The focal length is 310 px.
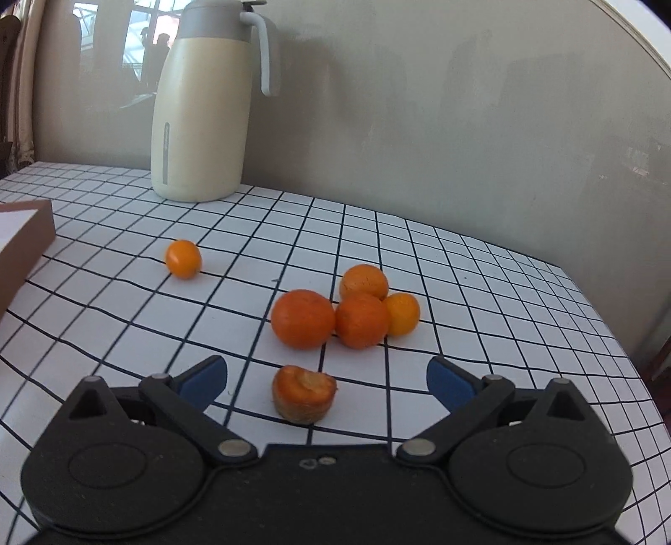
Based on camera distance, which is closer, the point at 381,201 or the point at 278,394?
the point at 278,394

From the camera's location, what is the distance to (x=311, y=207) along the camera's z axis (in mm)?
428

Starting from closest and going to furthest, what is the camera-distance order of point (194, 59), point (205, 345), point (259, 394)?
point (259, 394) → point (205, 345) → point (194, 59)

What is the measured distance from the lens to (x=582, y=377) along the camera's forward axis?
0.778 feet

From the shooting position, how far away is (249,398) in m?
0.173

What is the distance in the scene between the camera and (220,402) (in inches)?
6.54

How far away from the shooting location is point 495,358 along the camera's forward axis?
24.3 centimetres

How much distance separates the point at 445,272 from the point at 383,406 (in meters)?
0.214

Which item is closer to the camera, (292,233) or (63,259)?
(63,259)

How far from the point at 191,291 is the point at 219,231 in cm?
10.8

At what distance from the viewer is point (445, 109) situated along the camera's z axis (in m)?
0.396

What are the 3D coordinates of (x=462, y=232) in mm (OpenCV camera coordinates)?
(229, -90, 498)

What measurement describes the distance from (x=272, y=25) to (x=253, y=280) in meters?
0.300

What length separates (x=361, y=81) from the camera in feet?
1.276

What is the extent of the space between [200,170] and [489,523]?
405 millimetres

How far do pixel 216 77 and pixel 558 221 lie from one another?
59.6 centimetres

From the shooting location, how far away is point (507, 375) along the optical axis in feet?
0.747

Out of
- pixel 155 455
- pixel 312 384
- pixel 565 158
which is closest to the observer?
pixel 155 455

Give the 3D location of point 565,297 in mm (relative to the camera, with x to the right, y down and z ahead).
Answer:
(365, 19, 381)

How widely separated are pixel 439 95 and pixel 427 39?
0.307 ft

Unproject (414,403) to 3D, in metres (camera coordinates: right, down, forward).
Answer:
(0.057, 0.078, 0.193)

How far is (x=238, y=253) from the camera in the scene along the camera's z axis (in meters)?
0.296

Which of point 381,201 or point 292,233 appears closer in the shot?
point 292,233
